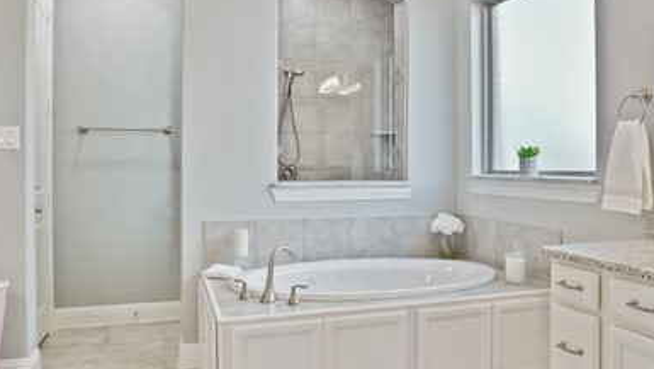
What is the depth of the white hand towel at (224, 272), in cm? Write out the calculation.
Endpoints: (202, 271), (240, 275)
Physical size: about 19.9 cm
Apparent size = sqrt((240 - 202)^2 + (275 - 271)^2) = 38 px
Focal length: about 580 px
Depth = focal length * physical size / apparent size = 580 * 19.9 / 38 = 303.7 cm
